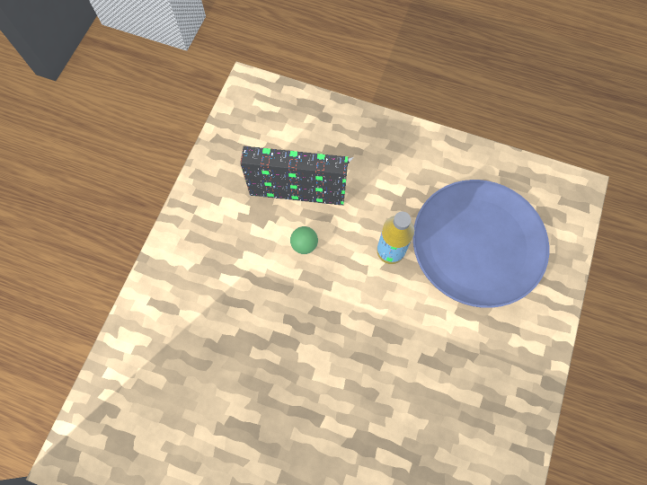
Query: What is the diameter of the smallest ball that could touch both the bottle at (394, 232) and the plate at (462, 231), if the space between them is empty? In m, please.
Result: 0.014
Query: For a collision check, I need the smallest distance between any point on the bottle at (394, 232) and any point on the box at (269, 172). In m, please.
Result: 0.111
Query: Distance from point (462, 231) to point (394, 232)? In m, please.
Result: 0.222
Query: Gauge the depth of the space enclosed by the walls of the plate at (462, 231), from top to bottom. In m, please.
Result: 0.018
